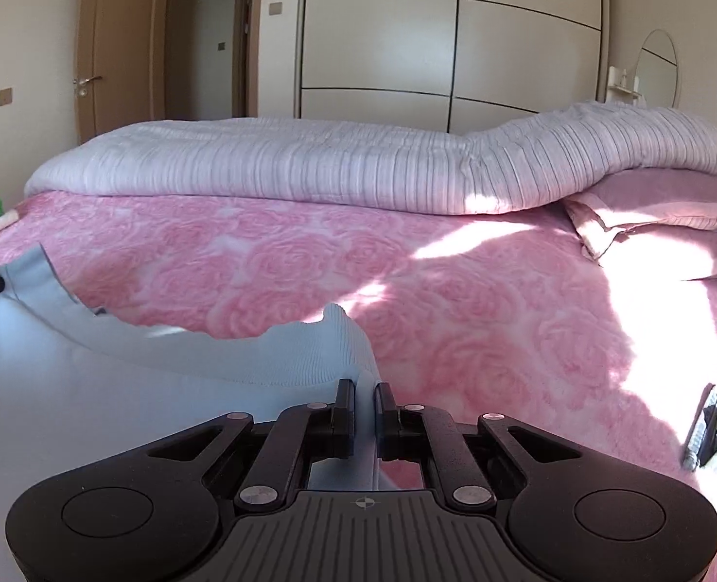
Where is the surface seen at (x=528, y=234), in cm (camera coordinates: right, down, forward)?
(28.7, -9.8, 56.8)

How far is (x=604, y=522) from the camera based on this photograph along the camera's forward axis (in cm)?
4.1

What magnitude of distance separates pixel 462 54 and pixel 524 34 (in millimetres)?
389

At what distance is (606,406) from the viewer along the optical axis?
0.238 m

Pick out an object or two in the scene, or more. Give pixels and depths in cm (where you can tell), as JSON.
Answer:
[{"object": "round mirror", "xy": [660, 67]}, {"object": "folded striped lilac quilt", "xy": [317, 166], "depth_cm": 62.3}, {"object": "white wardrobe", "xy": [453, 45], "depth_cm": 160.4}]

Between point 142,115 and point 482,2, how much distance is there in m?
2.216

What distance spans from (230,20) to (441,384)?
11.825ft

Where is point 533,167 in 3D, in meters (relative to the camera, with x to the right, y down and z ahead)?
(0.289, -0.206, 0.532)

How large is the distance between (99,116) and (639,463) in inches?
101.64

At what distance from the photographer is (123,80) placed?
1672 millimetres

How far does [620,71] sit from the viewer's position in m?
1.221

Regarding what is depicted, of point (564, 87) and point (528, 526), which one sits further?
point (564, 87)

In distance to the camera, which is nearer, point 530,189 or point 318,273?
point 318,273

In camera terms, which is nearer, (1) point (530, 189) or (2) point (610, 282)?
(2) point (610, 282)

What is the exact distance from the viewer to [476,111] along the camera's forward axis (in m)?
1.753

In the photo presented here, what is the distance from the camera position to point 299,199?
2.132 ft

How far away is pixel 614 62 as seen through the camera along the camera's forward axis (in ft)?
4.205

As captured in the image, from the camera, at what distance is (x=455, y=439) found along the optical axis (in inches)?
3.03
